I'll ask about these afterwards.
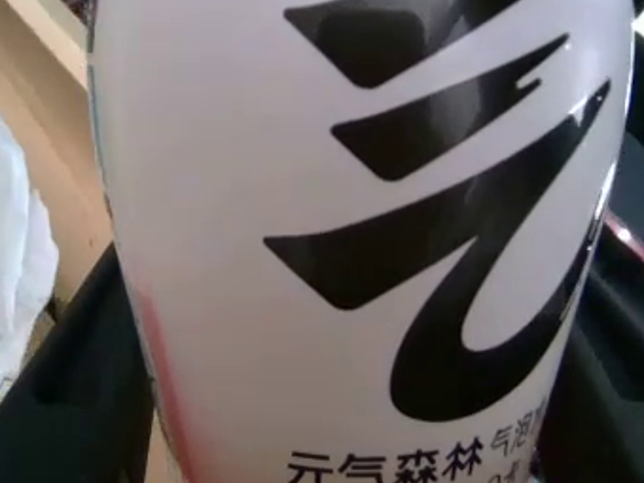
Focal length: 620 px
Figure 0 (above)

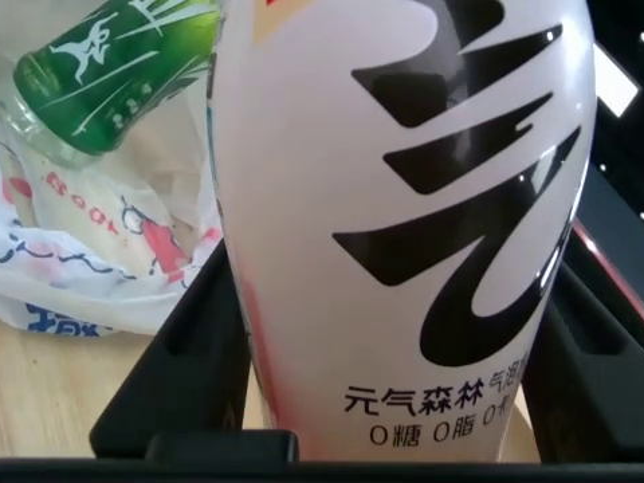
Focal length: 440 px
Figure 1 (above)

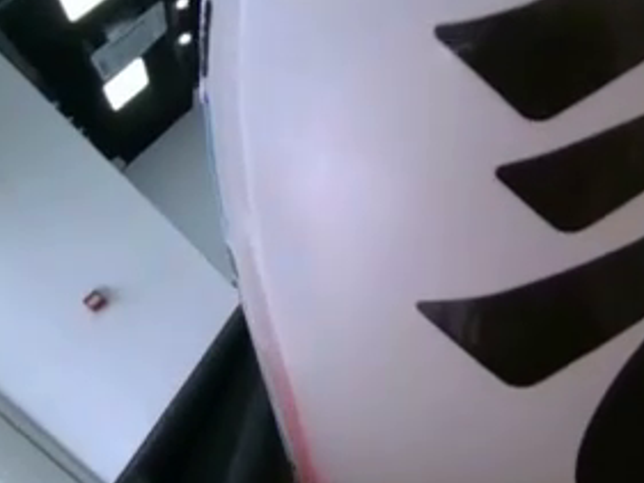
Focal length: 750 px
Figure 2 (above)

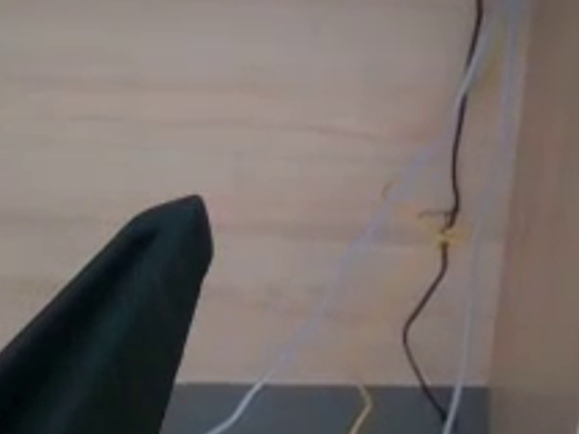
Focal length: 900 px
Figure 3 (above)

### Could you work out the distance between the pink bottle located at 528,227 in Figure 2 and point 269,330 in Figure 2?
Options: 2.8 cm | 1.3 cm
2.8 cm

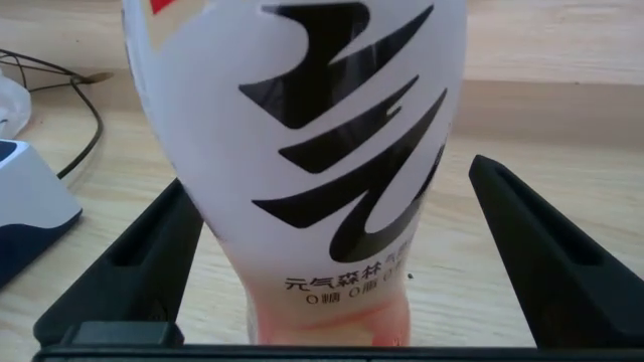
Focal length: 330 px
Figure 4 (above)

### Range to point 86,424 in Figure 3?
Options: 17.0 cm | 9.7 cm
9.7 cm

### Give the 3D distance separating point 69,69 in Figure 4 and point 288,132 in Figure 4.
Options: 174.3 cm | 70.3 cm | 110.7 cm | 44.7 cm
70.3 cm

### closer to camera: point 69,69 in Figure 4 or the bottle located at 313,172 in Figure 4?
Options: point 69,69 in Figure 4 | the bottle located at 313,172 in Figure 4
the bottle located at 313,172 in Figure 4

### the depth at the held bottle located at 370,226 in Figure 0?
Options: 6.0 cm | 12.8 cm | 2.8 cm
6.0 cm

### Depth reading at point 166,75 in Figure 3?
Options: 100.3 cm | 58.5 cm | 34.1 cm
100.3 cm

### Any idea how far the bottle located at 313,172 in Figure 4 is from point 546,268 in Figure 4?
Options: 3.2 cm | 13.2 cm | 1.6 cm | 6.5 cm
6.5 cm

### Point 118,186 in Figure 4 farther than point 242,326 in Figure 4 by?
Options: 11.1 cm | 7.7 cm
11.1 cm

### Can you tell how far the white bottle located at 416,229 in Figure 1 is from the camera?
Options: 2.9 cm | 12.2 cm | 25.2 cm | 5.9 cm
5.9 cm

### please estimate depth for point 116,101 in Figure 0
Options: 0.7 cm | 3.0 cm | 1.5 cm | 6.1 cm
6.1 cm

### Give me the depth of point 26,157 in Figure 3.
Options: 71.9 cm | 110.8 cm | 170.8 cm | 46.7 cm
110.8 cm

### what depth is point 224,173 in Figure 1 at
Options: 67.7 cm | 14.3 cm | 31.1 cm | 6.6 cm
6.6 cm

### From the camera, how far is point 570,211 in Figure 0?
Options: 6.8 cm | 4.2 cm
6.8 cm

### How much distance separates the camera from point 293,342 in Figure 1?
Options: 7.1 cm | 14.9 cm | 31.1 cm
7.1 cm

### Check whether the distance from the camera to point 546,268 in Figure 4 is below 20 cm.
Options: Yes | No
Yes

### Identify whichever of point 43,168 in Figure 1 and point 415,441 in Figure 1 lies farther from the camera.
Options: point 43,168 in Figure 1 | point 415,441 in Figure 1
point 43,168 in Figure 1

